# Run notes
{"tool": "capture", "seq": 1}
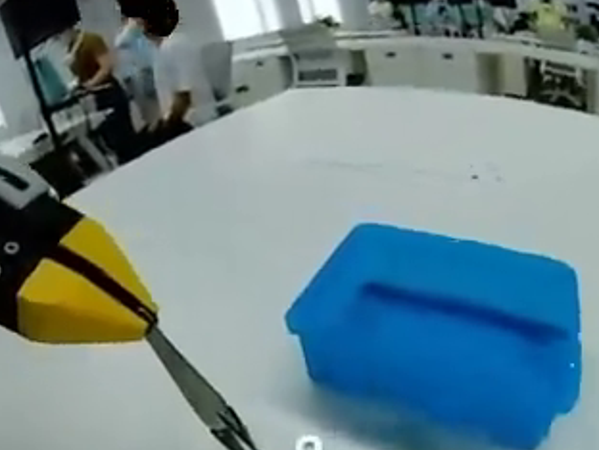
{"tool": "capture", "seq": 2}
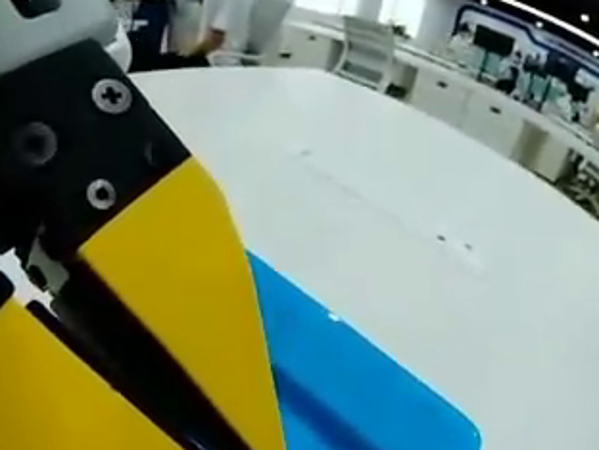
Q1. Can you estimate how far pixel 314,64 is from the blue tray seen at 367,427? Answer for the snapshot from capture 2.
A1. 296.2 cm.

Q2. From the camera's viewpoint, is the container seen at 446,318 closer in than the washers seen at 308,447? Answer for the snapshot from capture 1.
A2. No.

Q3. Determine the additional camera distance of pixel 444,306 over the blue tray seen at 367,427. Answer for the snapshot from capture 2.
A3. 12.6 cm.

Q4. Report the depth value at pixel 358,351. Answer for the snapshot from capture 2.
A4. 18.5 cm.

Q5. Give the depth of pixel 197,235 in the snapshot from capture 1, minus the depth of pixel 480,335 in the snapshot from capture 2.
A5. 16.2 cm.

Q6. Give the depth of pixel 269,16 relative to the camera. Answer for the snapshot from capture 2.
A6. 193.4 cm.

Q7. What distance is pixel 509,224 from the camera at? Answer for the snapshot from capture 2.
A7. 50.2 cm.

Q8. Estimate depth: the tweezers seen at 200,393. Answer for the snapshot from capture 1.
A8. 16.0 cm.

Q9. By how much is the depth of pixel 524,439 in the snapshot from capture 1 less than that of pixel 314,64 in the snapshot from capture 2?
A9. 267.4 cm.

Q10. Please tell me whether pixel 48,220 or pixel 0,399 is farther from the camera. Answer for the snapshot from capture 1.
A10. Pixel 0,399.

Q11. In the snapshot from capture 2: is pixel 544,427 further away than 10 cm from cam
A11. Yes.

